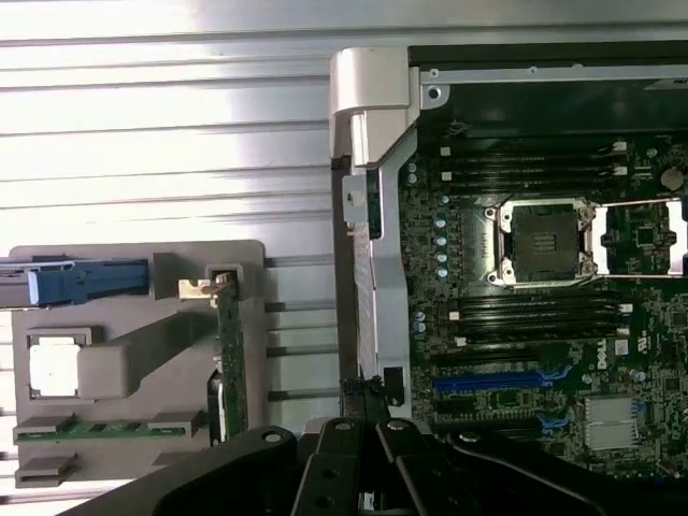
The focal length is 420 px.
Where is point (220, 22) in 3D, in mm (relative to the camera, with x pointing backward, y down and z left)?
(-364, -209, 106)

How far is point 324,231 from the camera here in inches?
14.68

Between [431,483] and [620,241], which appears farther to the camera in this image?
[620,241]

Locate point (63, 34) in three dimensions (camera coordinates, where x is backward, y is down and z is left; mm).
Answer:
(-363, -198, 242)

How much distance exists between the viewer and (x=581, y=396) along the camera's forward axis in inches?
14.40

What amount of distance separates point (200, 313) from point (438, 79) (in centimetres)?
27.0

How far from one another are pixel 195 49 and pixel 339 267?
227 millimetres

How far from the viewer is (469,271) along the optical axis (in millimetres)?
357

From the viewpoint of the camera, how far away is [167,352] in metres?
0.30

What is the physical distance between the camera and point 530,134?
35.0cm

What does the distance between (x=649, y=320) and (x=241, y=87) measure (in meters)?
0.41

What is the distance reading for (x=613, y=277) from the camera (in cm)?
36.2

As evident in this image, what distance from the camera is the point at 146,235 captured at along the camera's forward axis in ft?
1.21

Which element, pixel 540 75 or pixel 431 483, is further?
pixel 540 75

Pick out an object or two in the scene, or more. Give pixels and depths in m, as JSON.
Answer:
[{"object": "gpu", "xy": [228, 360], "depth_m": 0.301}]

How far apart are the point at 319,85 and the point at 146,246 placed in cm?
20.6

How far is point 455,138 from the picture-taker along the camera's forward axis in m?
0.35

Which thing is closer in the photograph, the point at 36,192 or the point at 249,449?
the point at 249,449
